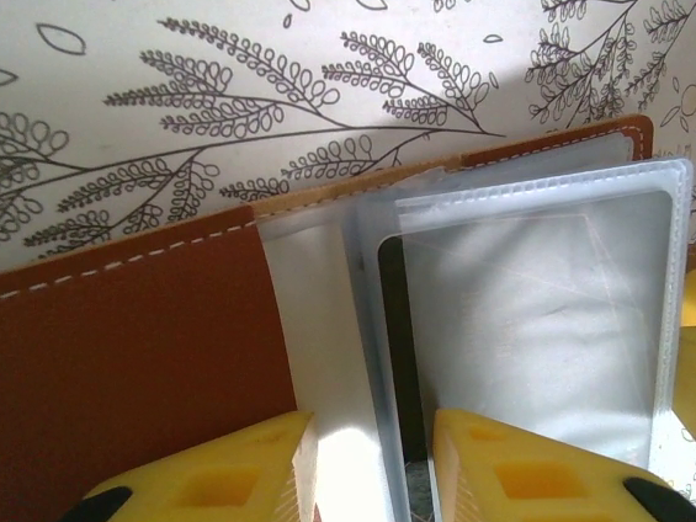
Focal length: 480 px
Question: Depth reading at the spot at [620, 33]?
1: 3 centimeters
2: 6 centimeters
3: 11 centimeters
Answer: 3

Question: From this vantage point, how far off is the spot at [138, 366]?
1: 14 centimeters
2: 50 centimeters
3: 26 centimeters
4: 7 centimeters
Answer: 4

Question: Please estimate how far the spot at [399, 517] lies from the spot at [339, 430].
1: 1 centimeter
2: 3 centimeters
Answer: 2

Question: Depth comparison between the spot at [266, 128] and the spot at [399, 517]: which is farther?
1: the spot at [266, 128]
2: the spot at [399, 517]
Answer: 2

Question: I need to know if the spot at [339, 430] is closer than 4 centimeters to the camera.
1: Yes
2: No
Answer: 2

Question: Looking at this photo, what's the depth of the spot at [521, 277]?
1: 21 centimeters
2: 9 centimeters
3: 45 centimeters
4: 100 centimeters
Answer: 2

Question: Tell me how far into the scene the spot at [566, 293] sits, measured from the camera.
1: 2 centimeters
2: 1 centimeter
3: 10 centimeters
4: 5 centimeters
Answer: 3

